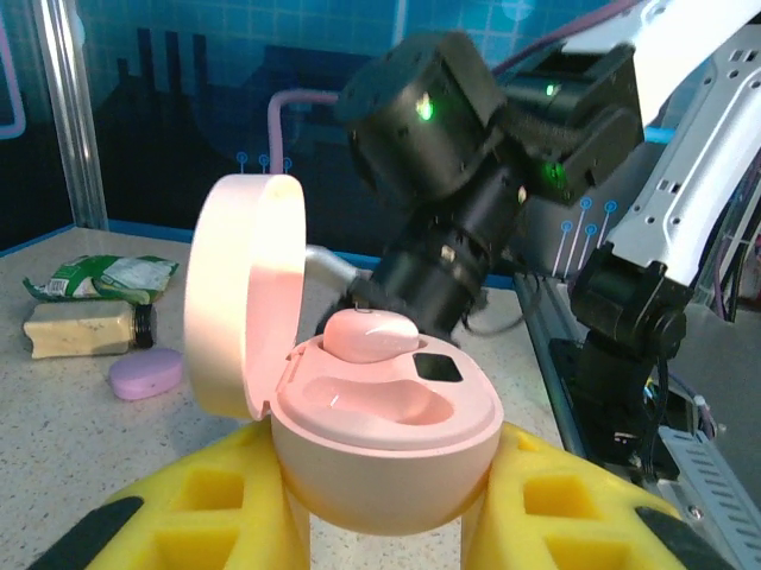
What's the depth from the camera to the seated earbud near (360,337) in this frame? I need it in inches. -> 3.4 in.
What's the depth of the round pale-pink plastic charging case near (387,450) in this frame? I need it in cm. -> 6.2 cm.
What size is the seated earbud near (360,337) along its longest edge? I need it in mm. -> 19 mm.
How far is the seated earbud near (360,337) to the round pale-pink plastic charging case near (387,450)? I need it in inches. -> 1.1 in.
